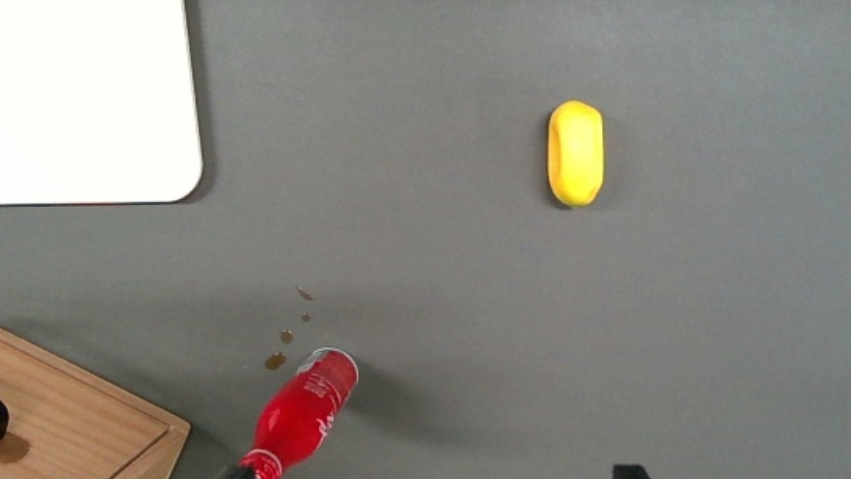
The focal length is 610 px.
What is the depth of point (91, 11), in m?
0.502
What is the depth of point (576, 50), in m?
0.491
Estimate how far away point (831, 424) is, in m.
0.555
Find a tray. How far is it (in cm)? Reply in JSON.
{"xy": [68, 49], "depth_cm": 51.0}
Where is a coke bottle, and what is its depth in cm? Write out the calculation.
Location: (302, 418)
Edges: (273, 398), (321, 443)
Size in pixels = √((321 − 273)² + (443 − 398)²) = 66 px
Real size ≈ 5.1 cm
Distance from the camera = focal length × real size / size in pixels = 610 × 5.1 / 66 = 47.1 cm
